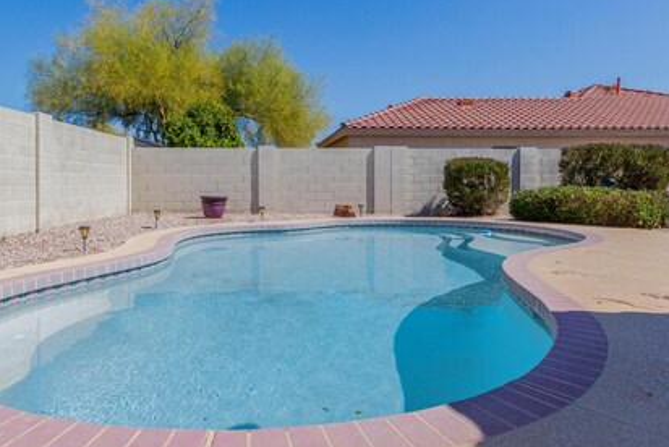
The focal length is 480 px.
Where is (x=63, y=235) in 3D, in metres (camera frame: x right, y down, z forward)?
(-5.29, 0.23, 8.98)

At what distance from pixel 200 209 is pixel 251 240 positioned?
14.5ft

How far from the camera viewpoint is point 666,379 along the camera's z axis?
10.2ft

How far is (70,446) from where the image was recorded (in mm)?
2137

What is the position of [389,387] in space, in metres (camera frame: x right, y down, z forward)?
(0.41, 1.28, 4.00)

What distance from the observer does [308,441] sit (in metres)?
2.30

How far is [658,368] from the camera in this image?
3295 mm

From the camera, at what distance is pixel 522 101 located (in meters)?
22.4

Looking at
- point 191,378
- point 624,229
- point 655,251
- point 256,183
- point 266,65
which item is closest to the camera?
point 191,378

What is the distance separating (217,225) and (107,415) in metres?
7.97

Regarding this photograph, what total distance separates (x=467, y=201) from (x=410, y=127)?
193 inches

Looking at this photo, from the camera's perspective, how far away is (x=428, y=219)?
529 inches

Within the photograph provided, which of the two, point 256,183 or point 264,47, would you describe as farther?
point 264,47

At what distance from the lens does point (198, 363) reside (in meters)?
4.28

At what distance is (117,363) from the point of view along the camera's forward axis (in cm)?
419

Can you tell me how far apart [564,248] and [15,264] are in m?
8.49

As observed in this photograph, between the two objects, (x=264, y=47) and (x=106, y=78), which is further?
(x=264, y=47)

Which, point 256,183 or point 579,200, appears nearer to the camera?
point 579,200

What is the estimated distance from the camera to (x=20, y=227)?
28.3 feet

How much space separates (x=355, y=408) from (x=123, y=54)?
21.3 metres

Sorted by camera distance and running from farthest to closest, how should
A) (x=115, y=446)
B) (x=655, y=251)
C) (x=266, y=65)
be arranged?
(x=266, y=65)
(x=655, y=251)
(x=115, y=446)

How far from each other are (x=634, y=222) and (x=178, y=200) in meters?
12.0

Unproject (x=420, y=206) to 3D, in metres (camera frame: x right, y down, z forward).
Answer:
(2.57, -0.58, 15.31)
